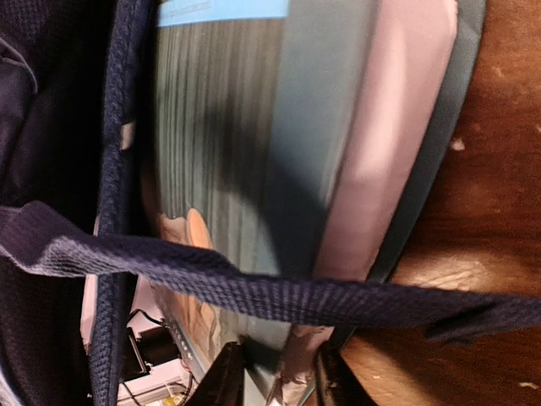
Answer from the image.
<question>Depth estimate for pixel [357, 241], please.
A: 6.2 cm
B: 2.2 cm
C: 1.3 cm
D: 3.7 cm</question>
<answer>A</answer>
<question>Can you tell me whether pixel [281, 157] or pixel [66, 91] is closer to the camera?
A: pixel [66, 91]
B: pixel [281, 157]</question>
<answer>B</answer>
<question>Which has more distance from the camera: pixel [330, 250] or pixel [246, 382]?
A: pixel [330, 250]
B: pixel [246, 382]</question>
<answer>B</answer>
<question>From where the camera stands, is pixel [425, 183] or pixel [162, 76] closer?
A: pixel [162, 76]
B: pixel [425, 183]</question>
<answer>B</answer>
